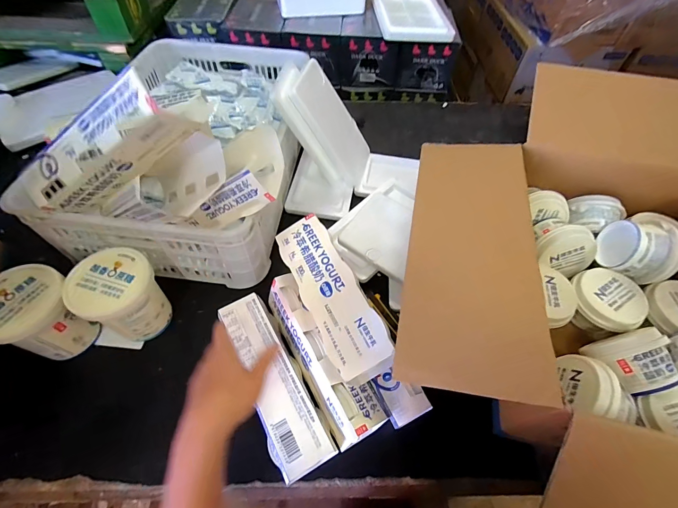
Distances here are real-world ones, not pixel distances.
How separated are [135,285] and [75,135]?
219 mm

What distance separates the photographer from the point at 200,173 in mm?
538

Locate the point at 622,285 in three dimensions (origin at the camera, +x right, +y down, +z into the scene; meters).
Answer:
(0.372, 0.041, 0.431)

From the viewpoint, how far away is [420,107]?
101.3cm

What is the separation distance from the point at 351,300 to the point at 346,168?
1.269 feet

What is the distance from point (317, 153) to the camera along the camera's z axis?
70.4 centimetres

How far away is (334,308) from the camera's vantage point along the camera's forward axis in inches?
18.74

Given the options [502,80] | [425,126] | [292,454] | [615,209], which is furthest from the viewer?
[502,80]

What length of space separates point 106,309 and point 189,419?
25.3 cm

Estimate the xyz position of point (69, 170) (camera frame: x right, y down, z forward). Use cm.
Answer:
(-39.0, -12.1, 47.4)

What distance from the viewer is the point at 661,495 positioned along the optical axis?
0.923ft

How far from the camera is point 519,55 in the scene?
4.158 ft

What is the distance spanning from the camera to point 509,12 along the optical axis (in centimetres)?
136.4

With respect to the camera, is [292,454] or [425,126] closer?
[292,454]

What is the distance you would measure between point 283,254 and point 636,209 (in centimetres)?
57.9

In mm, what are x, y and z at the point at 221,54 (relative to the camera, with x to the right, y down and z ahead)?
(-309, -523, 859)

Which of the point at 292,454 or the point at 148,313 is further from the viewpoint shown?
the point at 148,313

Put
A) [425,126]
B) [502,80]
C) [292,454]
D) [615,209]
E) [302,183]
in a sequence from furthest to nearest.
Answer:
[502,80] > [425,126] > [302,183] > [615,209] > [292,454]

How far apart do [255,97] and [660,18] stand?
1431 mm

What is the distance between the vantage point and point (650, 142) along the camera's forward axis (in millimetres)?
486

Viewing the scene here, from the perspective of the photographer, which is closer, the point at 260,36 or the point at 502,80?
the point at 260,36

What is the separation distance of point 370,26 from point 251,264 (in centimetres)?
97.3

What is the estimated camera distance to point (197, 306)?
602 mm
